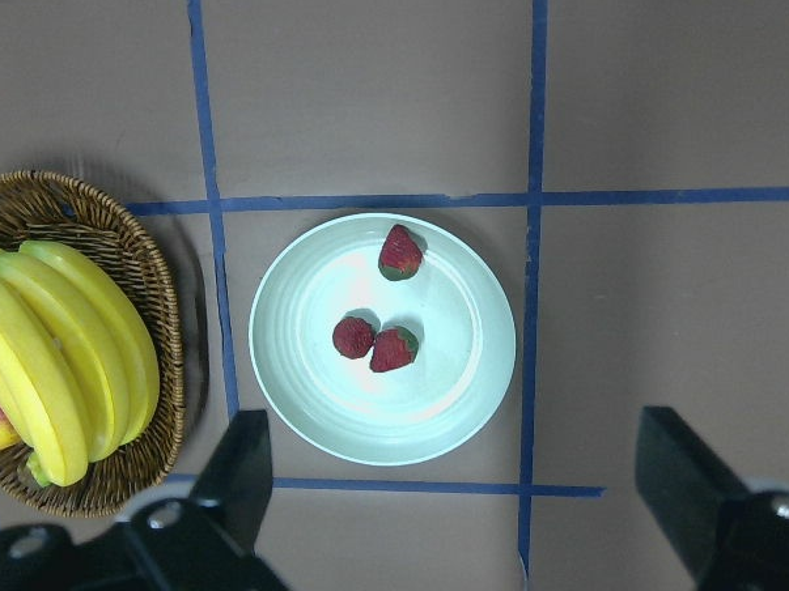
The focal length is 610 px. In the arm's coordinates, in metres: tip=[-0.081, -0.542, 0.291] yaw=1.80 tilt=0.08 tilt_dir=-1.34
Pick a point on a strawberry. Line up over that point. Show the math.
Strawberry: at (399, 260)
Going straight down, the gripper lands at: (466, 250)
Gap right in the picture: about -0.046 m
Gap up in the picture: about -0.006 m
Picture right, in the arm's axes = (cos(yaw), sin(yaw)) = (cos(1.80), sin(1.80)) = (-0.227, 0.974)
Picture up, in the arm's axes = (-sin(yaw), cos(yaw)) = (-0.974, -0.227)
Move = gap right * picture right + gap up * picture up = -0.046 * (-0.227, 0.974) + (-0.006) * (-0.974, -0.227) = (0.016, -0.043) m
Goal = tip + move = (-0.081, -0.542) + (0.016, -0.043) = (-0.065, -0.585) m
Length of the move = sqrt(0.016^2 + (-0.043)^2) = 0.046 m
Lined up already (within 0.02 m)? 0.046 >= 0.02, so no
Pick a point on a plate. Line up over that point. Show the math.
Plate: at (414, 413)
Going straight down, the gripper lands at: (466, 250)
Gap right in the picture: about -0.041 m
Gap up in the picture: about -0.132 m
Picture right, in the arm's axes = (cos(yaw), sin(yaw)) = (cos(1.80), sin(1.80)) = (-0.227, 0.974)
Picture up, in the arm's axes = (-sin(yaw), cos(yaw)) = (-0.974, -0.227)
Move = gap right * picture right + gap up * picture up = -0.041 * (-0.227, 0.974) + (-0.132) * (-0.974, -0.227) = (0.138, -0.010) m
Goal = tip + move = (-0.081, -0.542) + (0.138, -0.010) = (0.057, -0.552) m
Length of the move = sqrt(0.138^2 + (-0.010)^2) = 0.138 m
Lined up already (within 0.02 m)? 0.138 >= 0.02, so no
